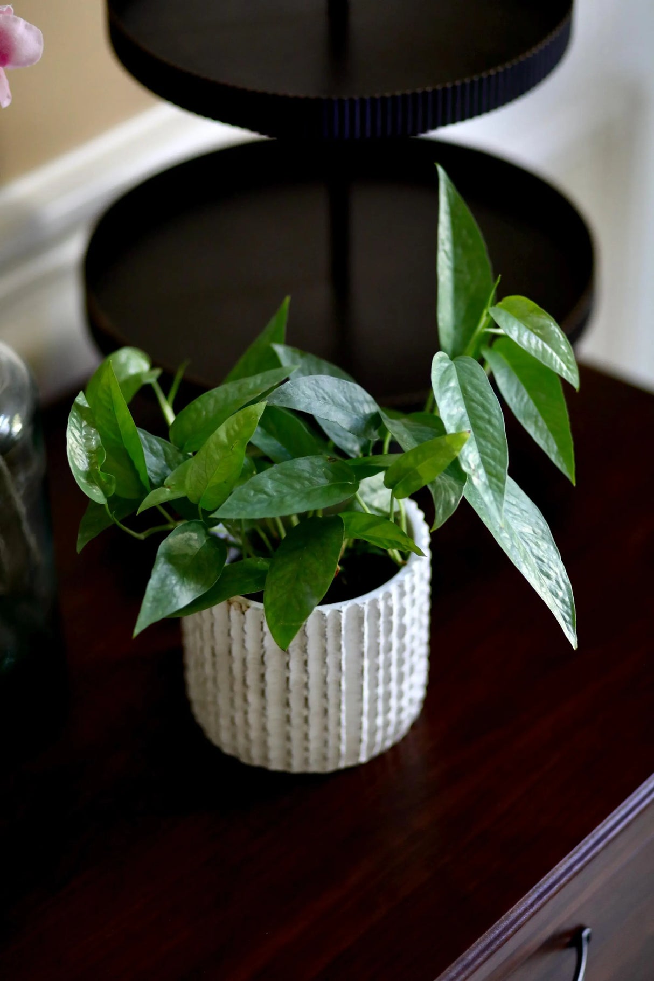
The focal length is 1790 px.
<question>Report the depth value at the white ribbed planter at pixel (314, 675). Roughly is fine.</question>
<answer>Its depth is about 94 centimeters.</answer>
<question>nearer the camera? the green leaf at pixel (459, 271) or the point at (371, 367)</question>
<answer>The nearer one is the green leaf at pixel (459, 271).</answer>
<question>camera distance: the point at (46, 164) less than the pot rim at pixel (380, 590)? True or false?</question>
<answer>false</answer>
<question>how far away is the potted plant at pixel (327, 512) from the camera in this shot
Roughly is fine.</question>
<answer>About 96 centimeters.</answer>
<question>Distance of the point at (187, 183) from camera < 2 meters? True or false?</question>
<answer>true</answer>
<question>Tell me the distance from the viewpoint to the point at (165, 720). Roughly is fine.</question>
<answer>Around 105 centimeters.</answer>
